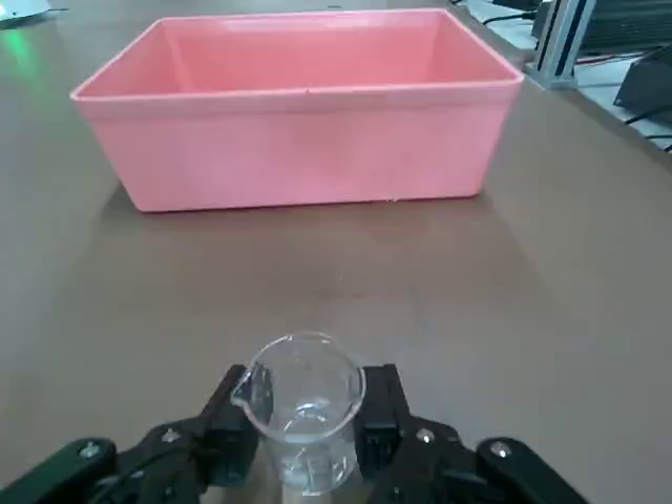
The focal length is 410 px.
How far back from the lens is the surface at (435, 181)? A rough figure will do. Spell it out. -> Thirty-four centimetres
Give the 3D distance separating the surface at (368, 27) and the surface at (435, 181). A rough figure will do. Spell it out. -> Twenty-four centimetres
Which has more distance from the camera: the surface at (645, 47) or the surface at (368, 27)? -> The surface at (645, 47)
